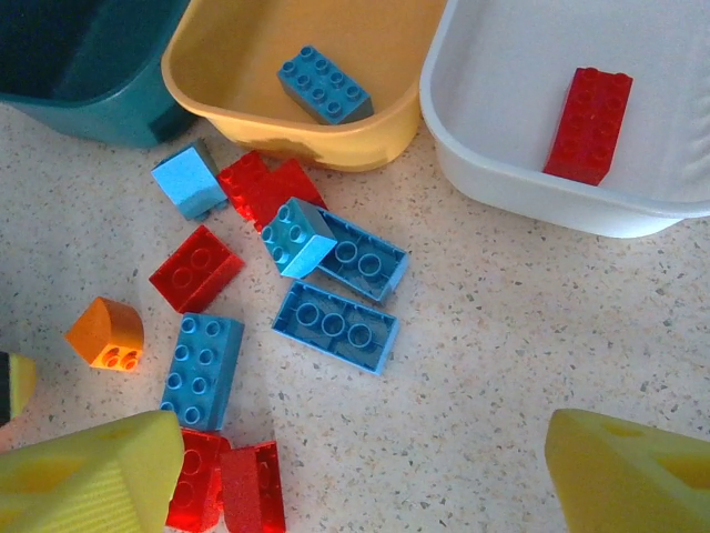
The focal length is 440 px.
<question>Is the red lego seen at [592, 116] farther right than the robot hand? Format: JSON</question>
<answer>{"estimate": true}</answer>
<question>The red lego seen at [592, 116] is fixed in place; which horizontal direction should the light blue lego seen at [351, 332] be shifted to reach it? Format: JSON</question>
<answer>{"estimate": "right"}</answer>
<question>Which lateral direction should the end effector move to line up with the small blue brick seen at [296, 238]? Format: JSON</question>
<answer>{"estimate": "left"}</answer>
